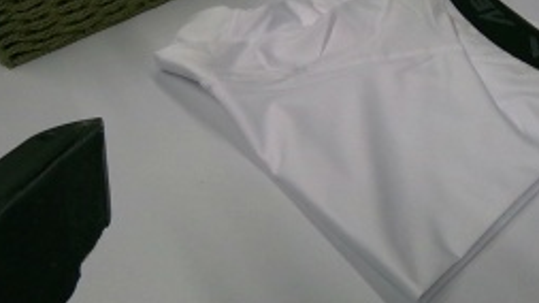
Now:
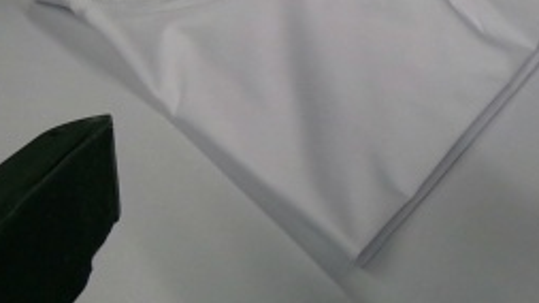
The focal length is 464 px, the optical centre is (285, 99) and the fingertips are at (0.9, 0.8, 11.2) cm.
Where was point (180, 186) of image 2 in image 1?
[277, 231]
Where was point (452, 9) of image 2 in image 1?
[498, 111]
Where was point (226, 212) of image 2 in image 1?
[313, 255]
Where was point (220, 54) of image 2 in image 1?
[312, 130]
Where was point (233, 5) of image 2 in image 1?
[322, 91]
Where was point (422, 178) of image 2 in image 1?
[470, 243]
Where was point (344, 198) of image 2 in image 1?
[408, 253]
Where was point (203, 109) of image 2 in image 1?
[298, 172]
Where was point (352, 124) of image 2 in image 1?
[415, 195]
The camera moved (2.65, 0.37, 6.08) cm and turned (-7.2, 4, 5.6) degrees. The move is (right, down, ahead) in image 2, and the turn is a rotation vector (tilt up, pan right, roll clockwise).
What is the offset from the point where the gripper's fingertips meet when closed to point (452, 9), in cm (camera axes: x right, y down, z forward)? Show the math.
Same point in image 1: (498, 111)
Lens distortion: small
With the camera's turn undone = (498, 111) rotated by (7.2, -4, -5.6) degrees = (459, 34)
Parallax in y = 34 - 9 = 25 px
Pixels from centre = 34 - 99 = -65 px
Depth = (focal length × move down - pixels from centre × move ahead) / parallax = (464 × 0.37 - (-65) × 6.08) / 25 = (171.68 - (-395.2)) / 25 = 566.88 / 25 = 22.7 cm
Right of the camera = (x - centre x) × depth / focal length = (452 - 285) × 22.7 / 464 = 8.2 cm
Down from the camera = (y - centre y) × depth / focal length = (9 - 99) × 22.7 / 464 = -4.4 cm
From the fingertips = (right, down, depth) - fingertips = (8.2, -4.4, 22.7) - (0.9, 0.8, 11.2) = (7.3, -5.2, 11.5) cm
Would the fingertips close on that exact spot? no
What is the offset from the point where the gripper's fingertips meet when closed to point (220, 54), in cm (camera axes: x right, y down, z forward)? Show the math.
Same point in image 1: (312, 130)
Lens distortion: small
With the camera's turn undone = (312, 130) rotated by (7.2, -4, -5.6) degrees = (280, 70)
Parallax in x = 280 - 220 = 60 px
Pixels from centre = 280 - 285 = -5 px
Depth = (focal length × move right - pixels from centre × move ahead) / parallax = (464 × 2.65 - (-5) × 6.08) / 60 = (1229.6 - (-30.4)) / 60 = 1260 / 60 = 21.0 cm
Right of the camera = (x - centre x) × depth / focal length = (220 - 285) × 21.0 / 464 = -2.9 cm
Down from the camera = (y - centre y) × depth / focal length = (54 - 99) × 21.0 / 464 = -2.0 cm
From the fingertips = (right, down, depth) - fingertips = (-2.9, -2.0, 21.0) - (0.9, 0.8, 11.2) = (-3.8, -2.8, 9.8) cm
Would the fingertips close on that exact spot? no
